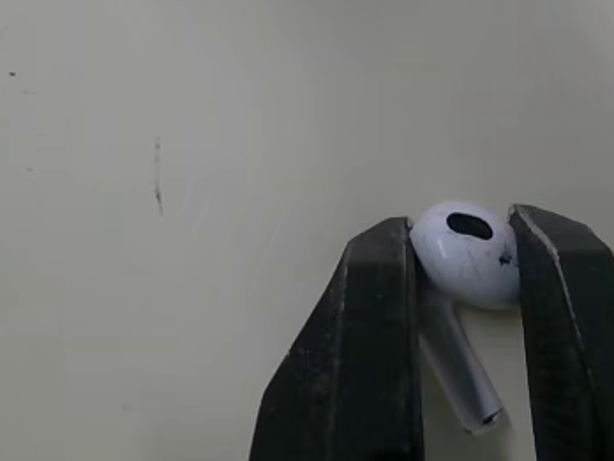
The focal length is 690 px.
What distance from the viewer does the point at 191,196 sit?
0.356 ft

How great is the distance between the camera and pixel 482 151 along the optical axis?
0.11m

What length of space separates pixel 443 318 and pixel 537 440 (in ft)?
0.07

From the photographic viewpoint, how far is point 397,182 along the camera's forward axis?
0.349ft

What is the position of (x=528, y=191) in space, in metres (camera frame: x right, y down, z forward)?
(0.035, -0.006, 0.105)

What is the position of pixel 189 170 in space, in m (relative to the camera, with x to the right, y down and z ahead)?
(-0.018, -0.009, 0.109)

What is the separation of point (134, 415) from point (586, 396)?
64 mm

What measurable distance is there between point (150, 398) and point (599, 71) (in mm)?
85

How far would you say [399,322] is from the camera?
0.233 ft

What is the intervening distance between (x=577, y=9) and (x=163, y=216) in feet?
0.25

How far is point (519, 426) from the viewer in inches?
3.66

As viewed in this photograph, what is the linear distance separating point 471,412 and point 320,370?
34 mm

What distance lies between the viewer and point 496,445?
0.309ft

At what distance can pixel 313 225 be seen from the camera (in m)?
0.11

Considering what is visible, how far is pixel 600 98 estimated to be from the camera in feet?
0.35

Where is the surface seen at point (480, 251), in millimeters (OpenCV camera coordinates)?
(23, 3, 90)

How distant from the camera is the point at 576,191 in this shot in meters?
0.10
